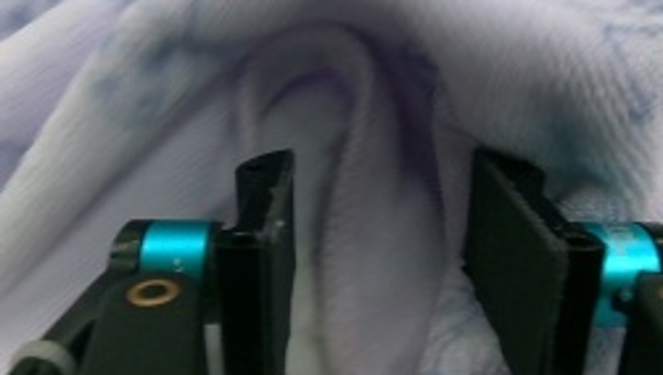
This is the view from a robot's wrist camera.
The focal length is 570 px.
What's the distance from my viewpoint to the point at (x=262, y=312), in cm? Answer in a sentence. The range from the camera to the point at (x=262, y=312) is 7.9 cm.
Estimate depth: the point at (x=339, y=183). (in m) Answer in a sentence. From the viewpoint of this photo, the point at (x=339, y=183) is 0.113 m away.
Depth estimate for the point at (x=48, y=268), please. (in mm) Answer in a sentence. The point at (x=48, y=268) has a depth from the camera of 101 mm.
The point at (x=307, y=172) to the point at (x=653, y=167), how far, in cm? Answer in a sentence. The estimated distance from the point at (x=653, y=167) to the point at (x=307, y=172) is 6.1 cm.
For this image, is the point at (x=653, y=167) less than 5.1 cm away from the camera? No.
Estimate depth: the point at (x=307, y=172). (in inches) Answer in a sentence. Relative to the camera, the point at (x=307, y=172) sits at a depth of 4.5 in.
